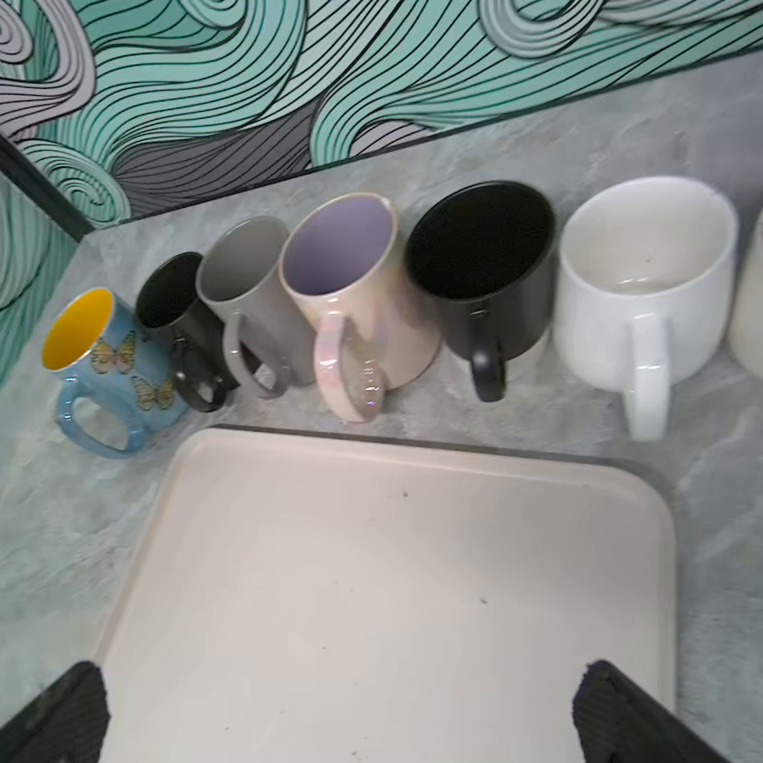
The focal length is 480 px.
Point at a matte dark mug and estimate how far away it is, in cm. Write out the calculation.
Location: (484, 239)
Endpoints: (455, 192), (534, 344)
Size in the image = √((534 - 455)² + (344 - 192)²) = 171 px
Actual size ≈ 10.6 cm
Distance from the camera = focal length · actual size / size in the image = 480 · 10.6 / 171 = 29.8 cm
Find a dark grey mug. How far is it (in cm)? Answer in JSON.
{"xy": [254, 309], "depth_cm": 35.6}
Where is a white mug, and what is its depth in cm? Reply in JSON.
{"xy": [649, 239], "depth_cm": 29.0}
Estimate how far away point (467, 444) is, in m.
0.338
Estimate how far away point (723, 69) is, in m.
0.401
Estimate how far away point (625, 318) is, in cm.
25.2
